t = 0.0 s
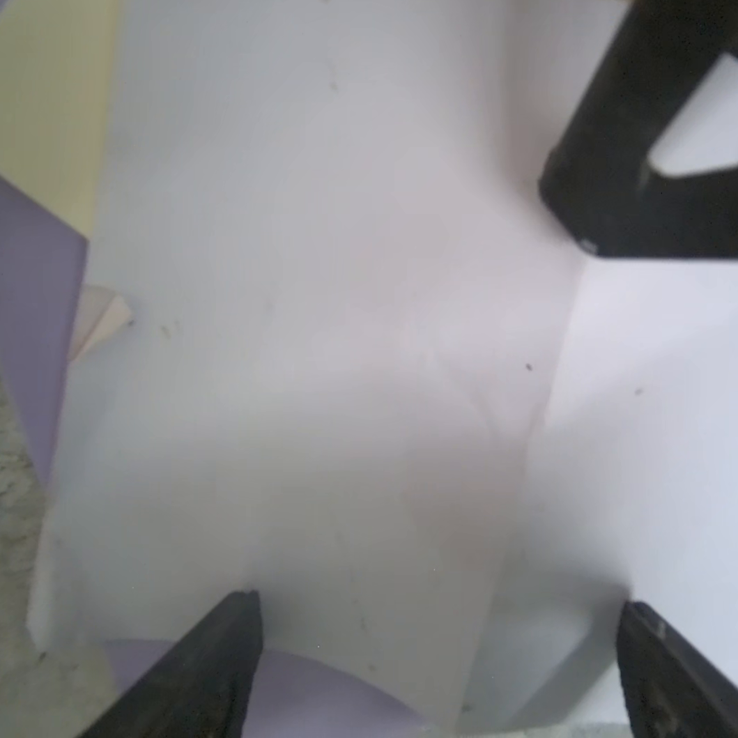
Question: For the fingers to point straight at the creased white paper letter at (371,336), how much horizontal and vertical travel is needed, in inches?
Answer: Getting the TCP in line with the creased white paper letter at (371,336) takes 0.5 inches left and 2.0 inches up.

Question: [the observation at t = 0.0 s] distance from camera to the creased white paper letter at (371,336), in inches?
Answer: In camera coordinates, the creased white paper letter at (371,336) has a depth of 3.4 inches.

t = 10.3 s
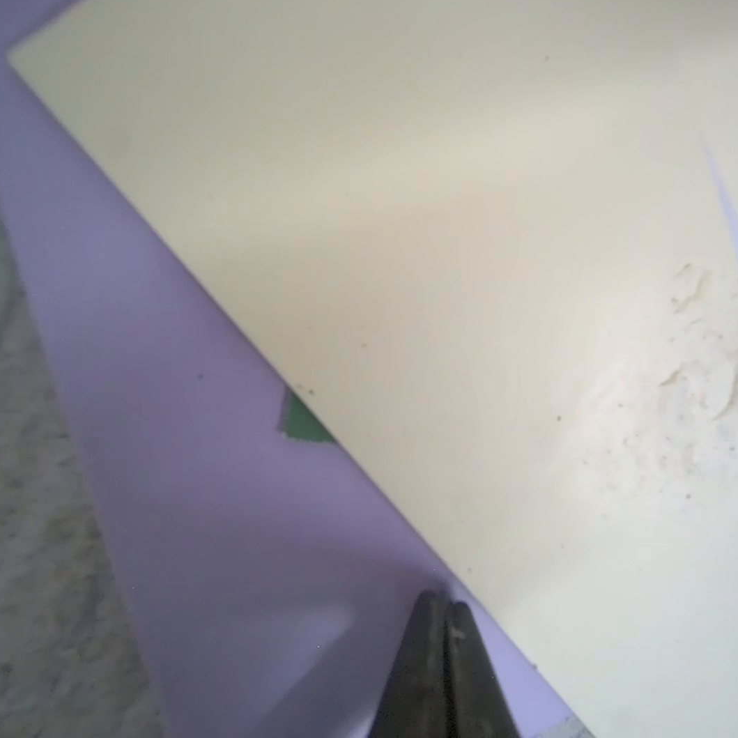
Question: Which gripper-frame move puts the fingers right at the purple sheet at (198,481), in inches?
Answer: The hand-frame displacement from the fingertips to the purple sheet at (198,481) is 1.5 inches left, 1.4 inches up and 0.0 inches back.

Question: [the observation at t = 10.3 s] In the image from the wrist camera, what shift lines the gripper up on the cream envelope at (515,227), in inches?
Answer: To point right at the cream envelope at (515,227), I need to shift 0.6 inches right and 2.7 inches up.

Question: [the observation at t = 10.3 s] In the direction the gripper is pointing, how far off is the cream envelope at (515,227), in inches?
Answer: The fingertips would draw level with the cream envelope at (515,227) after a forward move of 0.9 inches.

